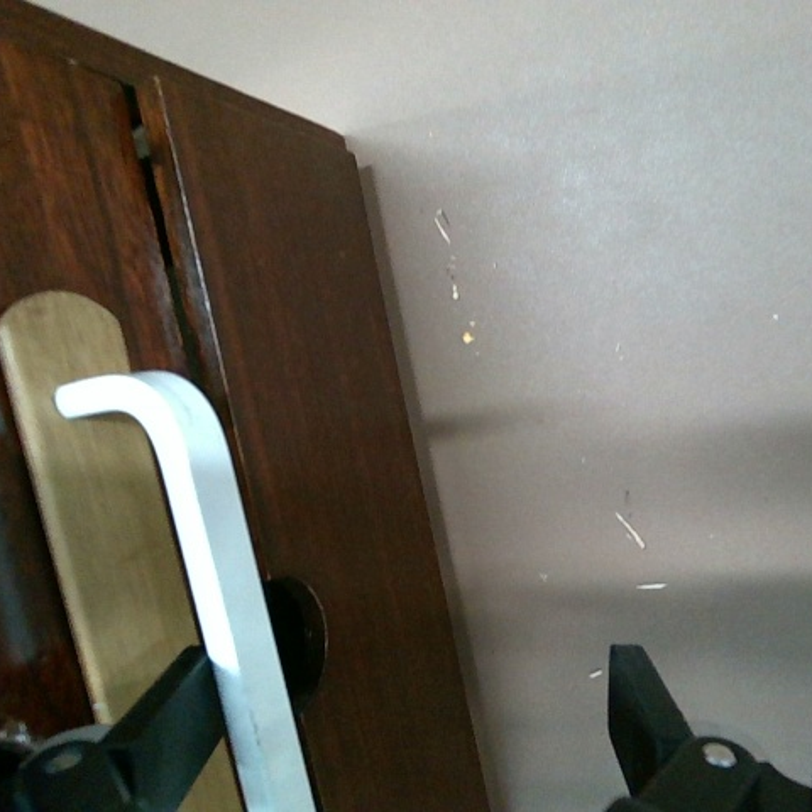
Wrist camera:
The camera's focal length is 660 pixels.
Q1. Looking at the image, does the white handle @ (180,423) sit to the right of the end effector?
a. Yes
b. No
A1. b.

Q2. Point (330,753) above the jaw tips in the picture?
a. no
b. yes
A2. a.

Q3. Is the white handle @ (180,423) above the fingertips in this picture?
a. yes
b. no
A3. a.

